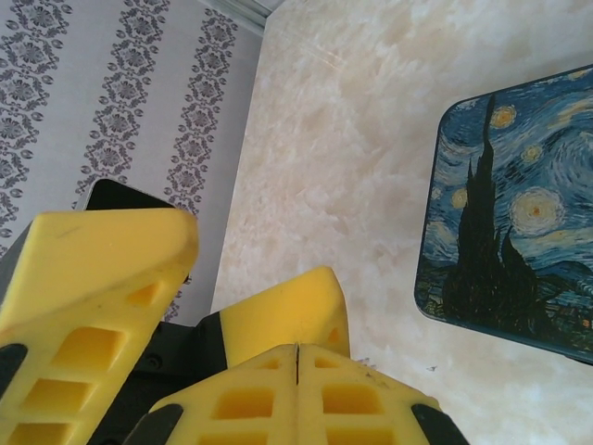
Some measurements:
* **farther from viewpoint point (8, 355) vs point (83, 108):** point (83, 108)
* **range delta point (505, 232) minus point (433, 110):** -15 cm
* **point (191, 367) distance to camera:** 15 cm
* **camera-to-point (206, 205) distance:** 69 cm
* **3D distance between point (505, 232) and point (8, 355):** 19 cm
